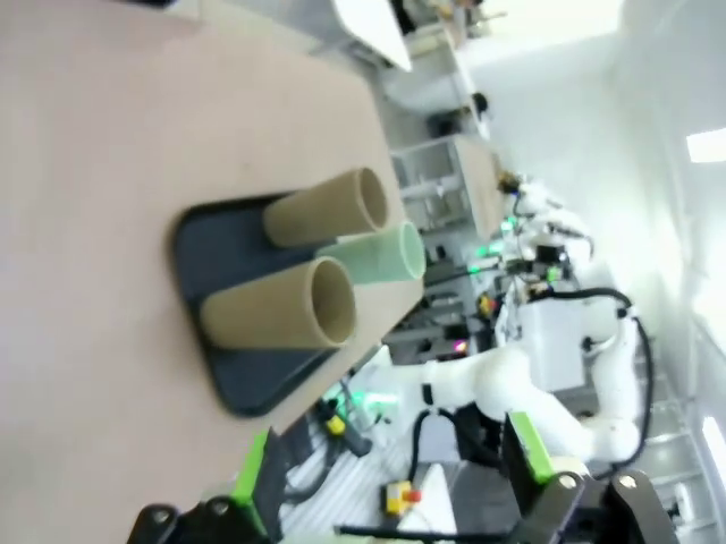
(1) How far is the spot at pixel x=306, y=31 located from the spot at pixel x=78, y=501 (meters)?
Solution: Around 3.014 meters.
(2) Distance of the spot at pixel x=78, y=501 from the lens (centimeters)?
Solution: Roughly 26.2 centimeters from the viewpoint.
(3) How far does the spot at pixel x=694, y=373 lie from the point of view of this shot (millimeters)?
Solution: About 2965 millimeters from the camera.
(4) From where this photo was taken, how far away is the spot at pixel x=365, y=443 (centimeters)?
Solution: That's 89.2 centimeters.
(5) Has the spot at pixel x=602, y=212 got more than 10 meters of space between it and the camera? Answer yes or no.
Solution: No
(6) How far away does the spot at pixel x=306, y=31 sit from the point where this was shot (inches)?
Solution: That's 100.6 inches.
